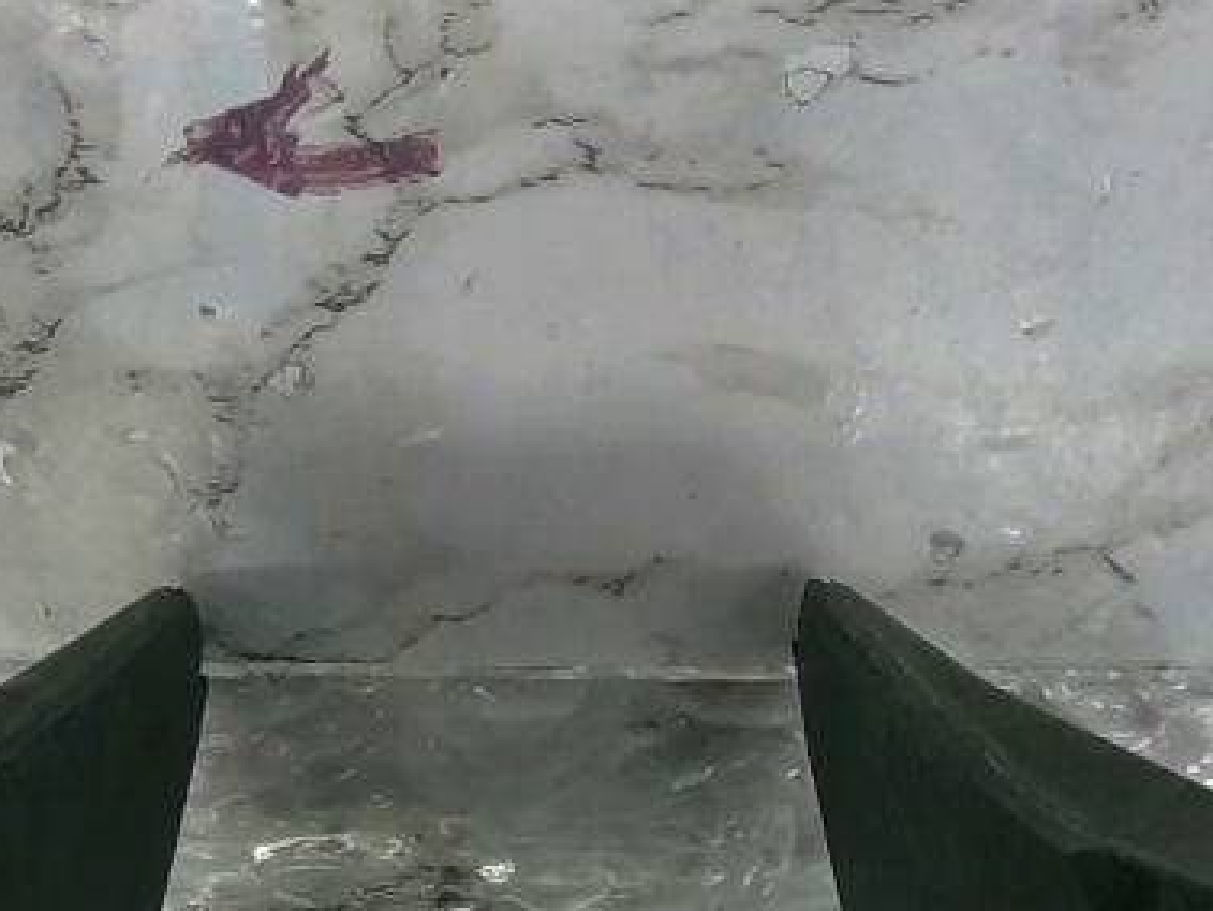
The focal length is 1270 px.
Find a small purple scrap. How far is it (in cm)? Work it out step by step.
Pixel: (249, 140)
Endpoints: (284, 74), (309, 194)
Span in pixels = √((309 - 284)² + (194 - 74)²) = 123 px
Physical span ≈ 1.3 cm
Depth = focal length · physical span / span in pixels = 1270 · 1.3 / 123 = 13.4 cm
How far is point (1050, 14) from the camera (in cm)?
13.2
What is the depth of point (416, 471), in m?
0.147
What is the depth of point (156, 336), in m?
0.143
